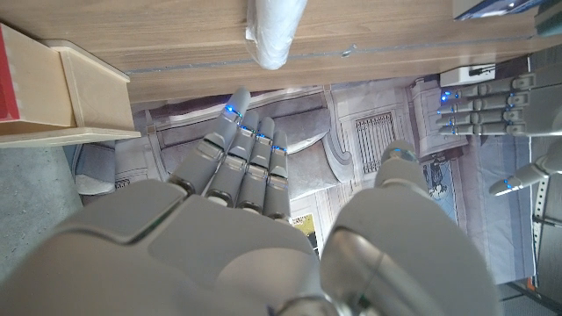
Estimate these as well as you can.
Give the depth of the surface at (x=413, y=75) relative to the camera. Give it in cm. Round it. Just the number.
=> 69
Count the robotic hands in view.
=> Two
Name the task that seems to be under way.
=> Reaching for a white cylindrical object
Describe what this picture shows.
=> A grey robotic hand with blue lights reaches towards a wood-look surface holding a white cylindrical object, with a second robotic hand at the right and a printed backdrop of a furnished room behind.
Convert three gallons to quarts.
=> 12 quarts
